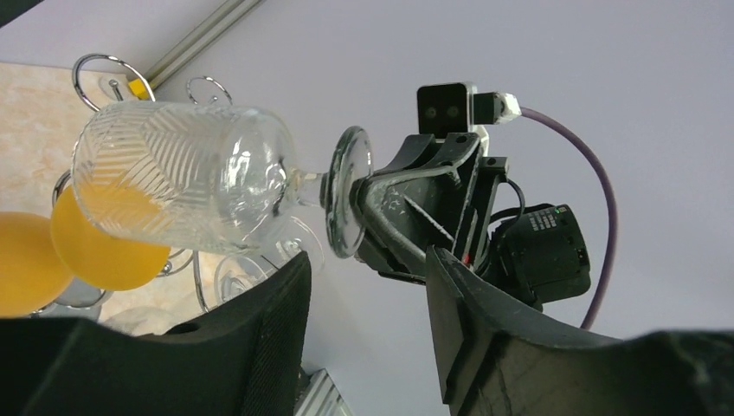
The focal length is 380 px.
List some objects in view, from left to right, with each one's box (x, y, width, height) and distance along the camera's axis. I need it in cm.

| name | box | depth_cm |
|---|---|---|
| yellow ball | [0, 212, 73, 105] | 25.6 |
| yellow ball | [51, 188, 119, 103] | 21.7 |

